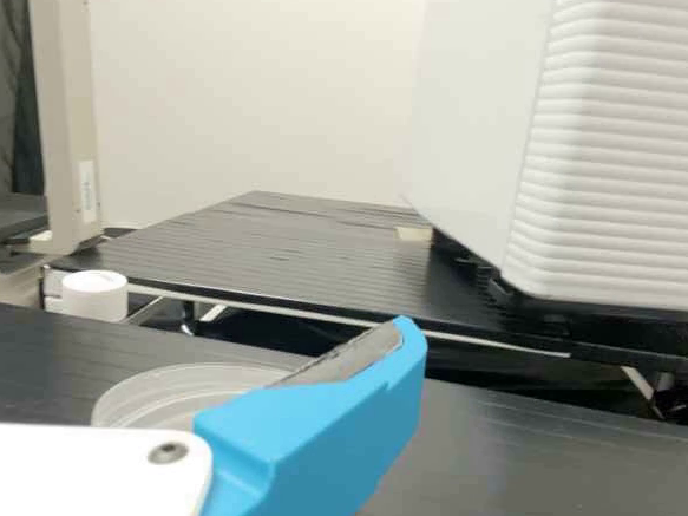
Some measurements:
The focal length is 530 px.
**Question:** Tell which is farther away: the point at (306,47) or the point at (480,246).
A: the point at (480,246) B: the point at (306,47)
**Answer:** B: the point at (306,47)

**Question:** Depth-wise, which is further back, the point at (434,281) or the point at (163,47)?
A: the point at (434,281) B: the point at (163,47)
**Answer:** B: the point at (163,47)

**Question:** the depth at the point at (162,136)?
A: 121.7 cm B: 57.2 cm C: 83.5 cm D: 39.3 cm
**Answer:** A: 121.7 cm

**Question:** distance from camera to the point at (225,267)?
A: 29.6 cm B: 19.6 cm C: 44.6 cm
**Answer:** C: 44.6 cm

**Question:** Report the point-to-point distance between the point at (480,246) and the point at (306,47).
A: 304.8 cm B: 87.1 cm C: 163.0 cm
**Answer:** B: 87.1 cm

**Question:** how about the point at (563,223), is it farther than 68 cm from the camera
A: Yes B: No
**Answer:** B: No

